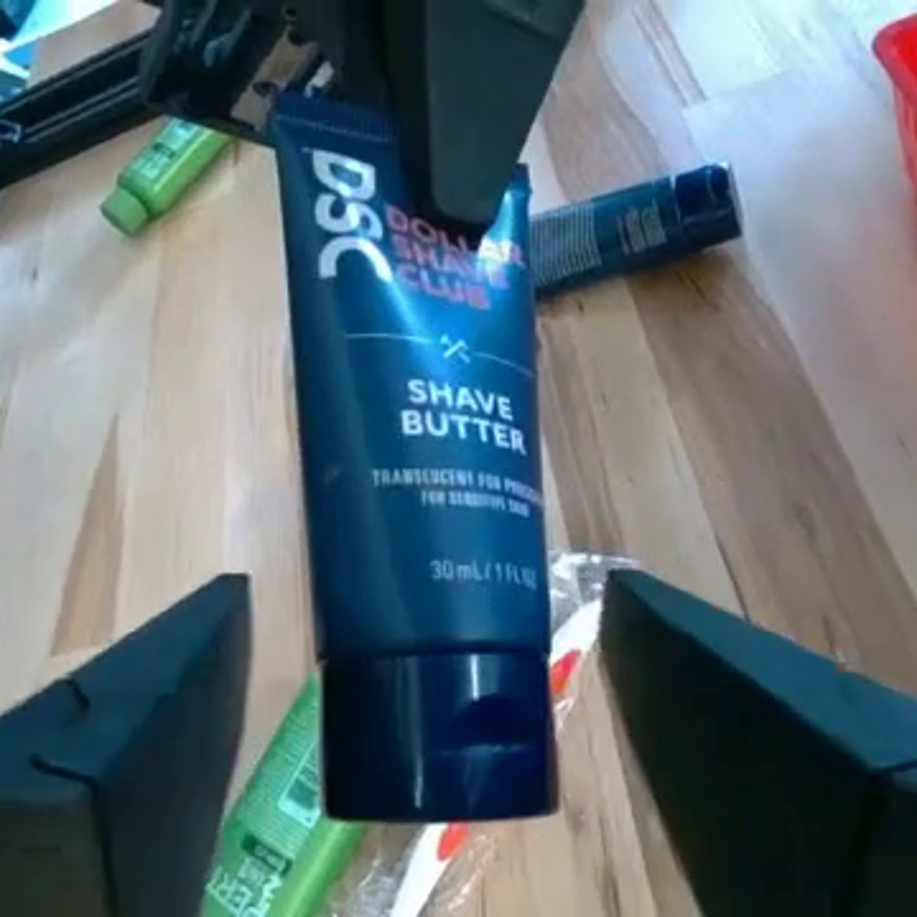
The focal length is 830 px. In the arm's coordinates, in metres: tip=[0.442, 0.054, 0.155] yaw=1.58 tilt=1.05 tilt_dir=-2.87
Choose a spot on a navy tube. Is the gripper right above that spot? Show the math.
Navy tube: pixel (411, 296)
Where the gripper would land: (443, 600)
Offset right in the image ≈ 0.003 m
Offset up in the image ≈ 0.038 m
Image right, in the arm's axes = (cos(yaw), sin(yaw)) = (cos(1.58), sin(1.58)) = (-0.009, 1.000)
Image up, in the arm's axes = (-sin(yaw), cos(yaw)) = (-1.000, -0.009)
Move = offset right · image right + offset up · image up = 0.003 · (-0.009, 1.000) + 0.038 · (-1.000, -0.009) = (-0.038, 0.003) m
New position = tip + move = (0.442, 0.054) + (-0.038, 0.003) = (0.404, 0.057) m
Distance to move = √((-0.038)² + 0.003²) = 0.038 m
Lined up (within 0.02 m)? 0.038 ≥ 0.02, so no
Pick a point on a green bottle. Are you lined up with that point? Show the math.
Green bottle: pixel (286, 849)
Where the gripper would land: (443, 600)
Offset right in the image ≈ -0.094 m
Offset up in the image ≈ 0.000 m
Image right, in the arm's axes = (cos(yaw), sin(yaw)) = (cos(1.58), sin(1.58)) = (-0.009, 1.000)
Image up, in the arm's axes = (-sin(yaw), cos(yaw)) = (-1.000, -0.009)
Move = offset right · image right + offset up · image up = -0.094 · (-0.009, 1.000) + 0.000 · (-1.000, -0.009) = (0.001, -0.094) m
New position = tip + move = (0.442, 0.054) + (0.001, -0.094) = (0.443, -0.040) m
Distance to move = √(0.001² + (-0.094)²) = 0.094 m
Lined up (within 0.02 m)? 0.094 ≥ 0.02, so no
